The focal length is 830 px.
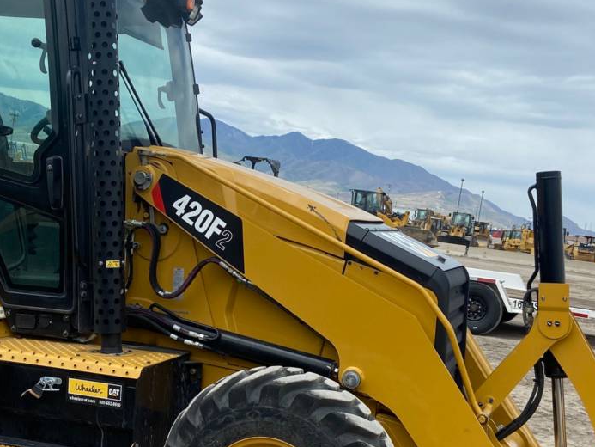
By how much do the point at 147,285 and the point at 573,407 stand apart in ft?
17.8

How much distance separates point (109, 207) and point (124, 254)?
0.89ft

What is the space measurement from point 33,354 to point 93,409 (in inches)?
15.9

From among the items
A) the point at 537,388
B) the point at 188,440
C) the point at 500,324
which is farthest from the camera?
the point at 500,324

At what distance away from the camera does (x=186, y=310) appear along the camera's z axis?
4149 millimetres

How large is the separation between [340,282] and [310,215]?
1.27ft

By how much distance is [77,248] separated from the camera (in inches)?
156

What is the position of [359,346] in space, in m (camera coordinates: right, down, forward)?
(0.27, 0.56, 3.78)

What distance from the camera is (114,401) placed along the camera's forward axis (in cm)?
373

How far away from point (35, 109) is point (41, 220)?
21.9 inches

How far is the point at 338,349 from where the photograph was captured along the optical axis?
381 centimetres

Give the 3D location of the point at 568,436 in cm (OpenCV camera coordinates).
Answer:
(220, 174, 699)

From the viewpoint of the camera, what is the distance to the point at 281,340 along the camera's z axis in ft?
13.3

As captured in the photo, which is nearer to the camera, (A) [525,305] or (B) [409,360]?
(B) [409,360]

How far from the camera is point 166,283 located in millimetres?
4161

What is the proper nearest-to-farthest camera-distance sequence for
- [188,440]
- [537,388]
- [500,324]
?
[188,440] → [537,388] → [500,324]

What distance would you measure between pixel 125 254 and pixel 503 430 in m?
2.03

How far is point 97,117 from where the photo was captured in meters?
3.88

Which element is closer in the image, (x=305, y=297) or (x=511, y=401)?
(x=305, y=297)

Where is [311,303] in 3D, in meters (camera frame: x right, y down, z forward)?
(0.06, 0.37, 3.88)

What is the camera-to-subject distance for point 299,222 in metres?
3.91

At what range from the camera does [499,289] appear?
40.6 feet
